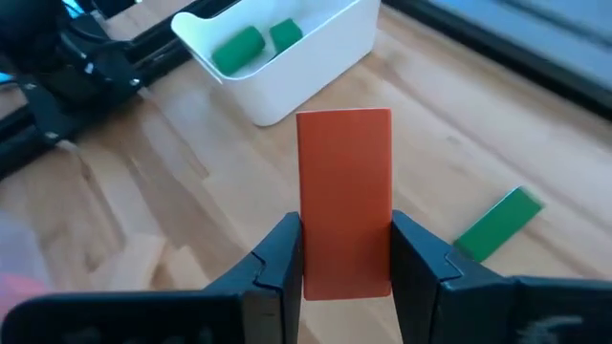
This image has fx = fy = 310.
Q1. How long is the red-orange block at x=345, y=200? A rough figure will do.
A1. 59 mm.

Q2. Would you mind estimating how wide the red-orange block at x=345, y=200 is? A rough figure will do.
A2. 27 mm.

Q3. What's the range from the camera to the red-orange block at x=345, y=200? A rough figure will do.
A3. 93 mm.

